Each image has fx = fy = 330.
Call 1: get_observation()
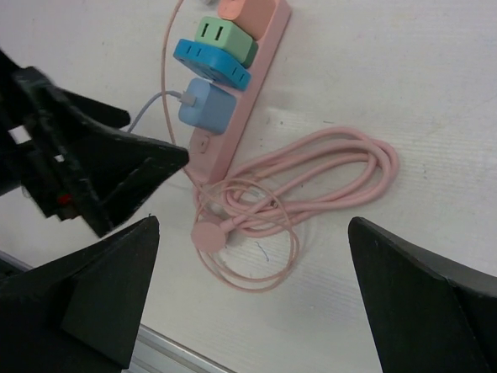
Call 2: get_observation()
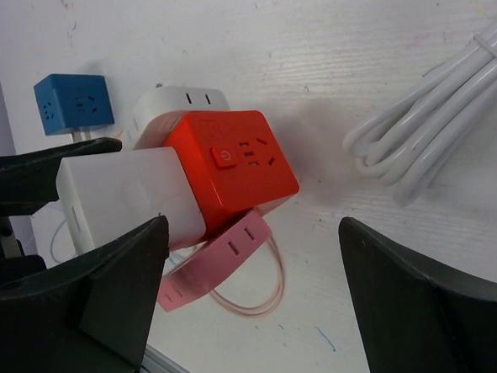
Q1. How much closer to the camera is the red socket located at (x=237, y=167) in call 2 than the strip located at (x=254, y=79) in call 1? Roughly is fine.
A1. 151 millimeters

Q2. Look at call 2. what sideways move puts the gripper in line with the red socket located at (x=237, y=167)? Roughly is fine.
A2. 9 millimeters to the left

